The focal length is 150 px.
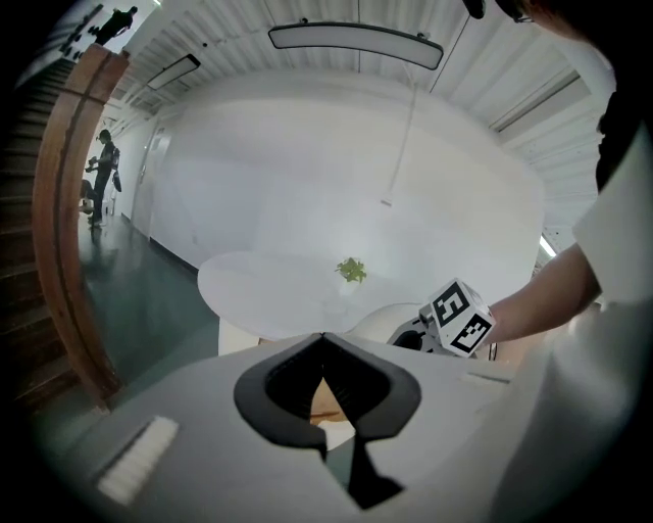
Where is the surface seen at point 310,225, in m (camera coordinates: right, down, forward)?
(-0.111, -0.279, 1.249)

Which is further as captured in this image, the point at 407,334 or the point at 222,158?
the point at 222,158

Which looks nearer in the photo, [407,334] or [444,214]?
[407,334]

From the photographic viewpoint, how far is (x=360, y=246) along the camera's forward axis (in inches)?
47.73

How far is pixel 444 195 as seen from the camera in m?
1.049

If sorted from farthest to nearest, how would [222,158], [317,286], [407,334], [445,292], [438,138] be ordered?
[222,158] → [438,138] → [317,286] → [407,334] → [445,292]

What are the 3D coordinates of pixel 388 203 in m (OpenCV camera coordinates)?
(0.510, -0.440, 1.134)

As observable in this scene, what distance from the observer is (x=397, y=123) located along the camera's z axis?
101.1cm

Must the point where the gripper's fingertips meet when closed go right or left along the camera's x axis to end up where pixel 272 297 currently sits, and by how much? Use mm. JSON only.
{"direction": "left", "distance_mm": 143}

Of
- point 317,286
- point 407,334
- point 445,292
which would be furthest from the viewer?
point 317,286

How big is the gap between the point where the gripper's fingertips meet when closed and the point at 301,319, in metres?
0.254

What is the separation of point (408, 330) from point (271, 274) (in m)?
0.453

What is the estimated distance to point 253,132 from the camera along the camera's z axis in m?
1.200

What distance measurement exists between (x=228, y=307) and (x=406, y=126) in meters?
1.728

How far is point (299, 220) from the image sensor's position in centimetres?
125.7

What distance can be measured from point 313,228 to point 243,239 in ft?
2.283

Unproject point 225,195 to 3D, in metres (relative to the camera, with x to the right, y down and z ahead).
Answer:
(-0.988, -0.639, 1.332)

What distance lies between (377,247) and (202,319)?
171.3cm

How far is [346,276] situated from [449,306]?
14.60 inches

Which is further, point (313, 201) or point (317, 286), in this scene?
point (313, 201)

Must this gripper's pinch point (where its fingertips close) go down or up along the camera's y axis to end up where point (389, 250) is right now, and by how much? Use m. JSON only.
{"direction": "up", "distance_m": 0.120}

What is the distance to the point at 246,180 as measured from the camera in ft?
4.196

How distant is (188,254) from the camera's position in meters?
1.514

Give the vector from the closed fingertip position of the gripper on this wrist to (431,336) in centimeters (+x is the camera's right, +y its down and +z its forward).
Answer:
(15.9, 6.8, 8.7)

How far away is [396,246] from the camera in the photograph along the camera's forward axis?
1.171 metres

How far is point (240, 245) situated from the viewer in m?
1.375

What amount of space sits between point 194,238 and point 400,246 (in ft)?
7.037
